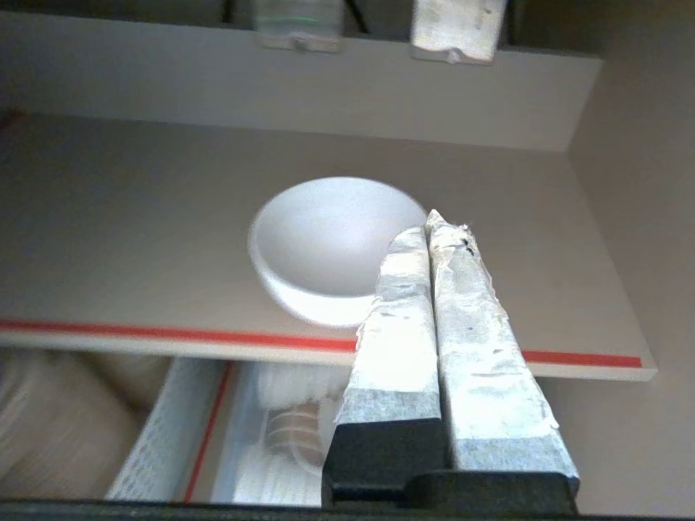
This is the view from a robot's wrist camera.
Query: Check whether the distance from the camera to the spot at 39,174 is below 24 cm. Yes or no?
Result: No.
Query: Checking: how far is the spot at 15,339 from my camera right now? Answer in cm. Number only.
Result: 33.0
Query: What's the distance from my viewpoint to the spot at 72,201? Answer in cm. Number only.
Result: 41.9
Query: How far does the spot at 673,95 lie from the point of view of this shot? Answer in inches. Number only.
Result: 11.6
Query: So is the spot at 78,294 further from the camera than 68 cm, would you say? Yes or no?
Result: No.
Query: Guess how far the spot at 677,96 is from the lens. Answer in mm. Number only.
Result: 292
